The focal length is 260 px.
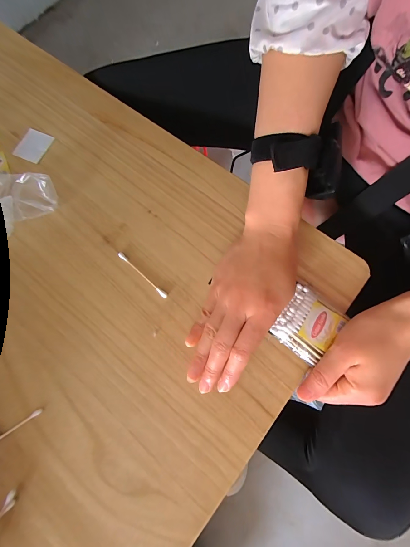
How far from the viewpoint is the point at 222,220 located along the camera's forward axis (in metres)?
0.293

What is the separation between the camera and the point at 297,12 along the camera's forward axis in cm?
18.7

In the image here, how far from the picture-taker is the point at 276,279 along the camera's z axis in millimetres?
228

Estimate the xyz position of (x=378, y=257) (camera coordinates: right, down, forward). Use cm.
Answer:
(21.2, -2.0, 31.3)

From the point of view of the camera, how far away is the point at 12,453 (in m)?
0.236

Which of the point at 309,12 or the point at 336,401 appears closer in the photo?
the point at 309,12

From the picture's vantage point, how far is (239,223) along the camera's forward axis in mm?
291

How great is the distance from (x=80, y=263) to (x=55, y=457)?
0.187 m

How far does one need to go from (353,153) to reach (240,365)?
0.264 meters

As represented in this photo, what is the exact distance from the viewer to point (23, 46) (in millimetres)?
360

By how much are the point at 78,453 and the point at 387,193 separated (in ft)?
1.356

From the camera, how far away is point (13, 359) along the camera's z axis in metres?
0.255

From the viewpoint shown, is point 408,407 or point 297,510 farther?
point 297,510

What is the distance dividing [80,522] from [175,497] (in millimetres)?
84

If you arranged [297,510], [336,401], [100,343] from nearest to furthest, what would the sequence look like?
[336,401] < [100,343] < [297,510]

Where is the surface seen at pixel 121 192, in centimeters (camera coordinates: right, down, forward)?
(-10.1, -9.8, 30.8)

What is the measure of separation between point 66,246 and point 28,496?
0.237 metres

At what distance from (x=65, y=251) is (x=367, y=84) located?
0.371 meters

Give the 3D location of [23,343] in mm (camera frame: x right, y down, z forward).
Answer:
(-184, 71, 260)

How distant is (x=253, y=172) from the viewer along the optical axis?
0.246 m

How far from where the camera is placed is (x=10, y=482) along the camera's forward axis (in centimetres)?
23.1

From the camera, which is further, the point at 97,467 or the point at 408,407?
the point at 408,407

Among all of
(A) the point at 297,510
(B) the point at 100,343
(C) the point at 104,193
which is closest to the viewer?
(B) the point at 100,343
